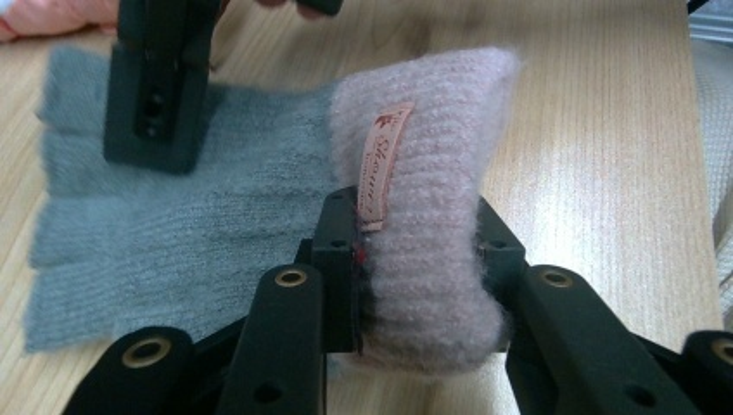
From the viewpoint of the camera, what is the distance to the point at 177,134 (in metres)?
0.12

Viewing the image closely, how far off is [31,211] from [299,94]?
4.59 inches

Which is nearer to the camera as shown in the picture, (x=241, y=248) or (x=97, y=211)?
(x=241, y=248)

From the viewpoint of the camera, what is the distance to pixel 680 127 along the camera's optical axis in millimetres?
134

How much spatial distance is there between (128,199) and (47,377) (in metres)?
0.06

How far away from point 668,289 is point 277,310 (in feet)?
0.38

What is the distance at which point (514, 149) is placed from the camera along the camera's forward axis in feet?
0.45

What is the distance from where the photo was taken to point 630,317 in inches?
4.31

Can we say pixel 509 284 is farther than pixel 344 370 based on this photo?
No

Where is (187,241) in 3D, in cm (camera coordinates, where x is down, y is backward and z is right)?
(1.0, -10.9, -5.2)

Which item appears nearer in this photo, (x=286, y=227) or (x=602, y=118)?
(x=286, y=227)

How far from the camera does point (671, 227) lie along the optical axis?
0.12 meters

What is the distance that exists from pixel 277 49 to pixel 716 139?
0.19 metres

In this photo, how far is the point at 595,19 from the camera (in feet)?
0.53

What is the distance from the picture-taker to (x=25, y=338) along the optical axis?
107 mm

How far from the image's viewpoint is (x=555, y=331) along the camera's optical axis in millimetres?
58

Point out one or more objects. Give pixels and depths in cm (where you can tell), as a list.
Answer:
- pink ribbed cuff (433, 173)
- grey knit glove (173, 234): 11.2 cm

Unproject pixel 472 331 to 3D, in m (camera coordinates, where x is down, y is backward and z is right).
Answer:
(0.025, -0.074, 0.021)
